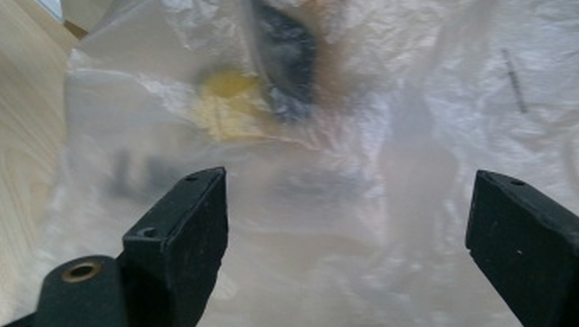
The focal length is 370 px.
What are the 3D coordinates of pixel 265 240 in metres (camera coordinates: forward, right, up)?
(0.209, -0.013, -0.043)

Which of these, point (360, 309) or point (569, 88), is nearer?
point (360, 309)

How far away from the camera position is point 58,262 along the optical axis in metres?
0.209

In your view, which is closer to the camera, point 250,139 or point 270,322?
point 270,322

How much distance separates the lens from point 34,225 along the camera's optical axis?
225 millimetres

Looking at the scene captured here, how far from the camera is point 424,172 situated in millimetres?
235

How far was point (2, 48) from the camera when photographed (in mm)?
344

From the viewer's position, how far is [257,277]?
0.196m

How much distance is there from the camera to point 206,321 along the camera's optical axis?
182 mm

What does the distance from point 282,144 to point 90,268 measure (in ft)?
0.612

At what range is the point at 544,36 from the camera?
348 millimetres

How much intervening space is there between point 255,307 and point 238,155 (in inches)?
4.01

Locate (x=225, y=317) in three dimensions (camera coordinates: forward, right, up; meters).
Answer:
(0.183, -0.031, -0.076)

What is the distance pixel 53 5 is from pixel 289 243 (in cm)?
32.6

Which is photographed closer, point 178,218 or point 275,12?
point 178,218

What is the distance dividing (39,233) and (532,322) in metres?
0.246

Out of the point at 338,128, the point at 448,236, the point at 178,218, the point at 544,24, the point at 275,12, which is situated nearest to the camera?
the point at 178,218

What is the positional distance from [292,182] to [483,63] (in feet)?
0.724

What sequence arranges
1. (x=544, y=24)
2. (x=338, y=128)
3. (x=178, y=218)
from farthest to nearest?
1. (x=544, y=24)
2. (x=338, y=128)
3. (x=178, y=218)

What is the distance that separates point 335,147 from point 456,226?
9.0cm

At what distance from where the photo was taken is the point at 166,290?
68mm

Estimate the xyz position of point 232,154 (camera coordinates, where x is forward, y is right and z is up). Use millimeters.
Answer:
(250, -38, 6)

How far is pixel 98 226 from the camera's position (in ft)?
0.730
